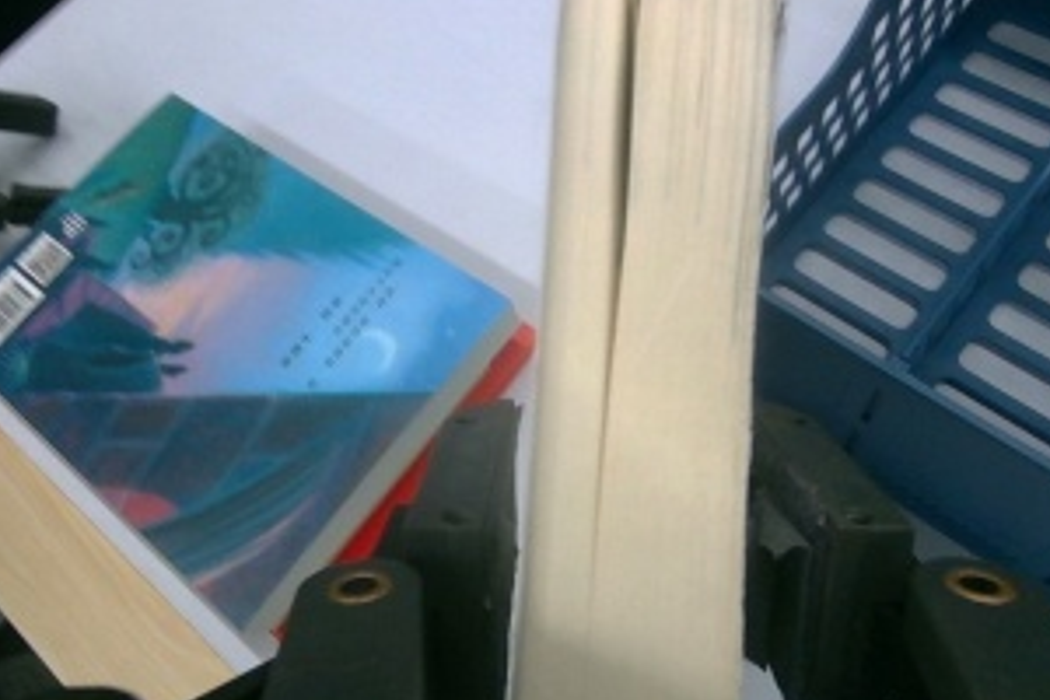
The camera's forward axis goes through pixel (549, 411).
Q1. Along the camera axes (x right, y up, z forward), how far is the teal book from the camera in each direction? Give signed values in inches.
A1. (-5.6, 1.3, 13.2)

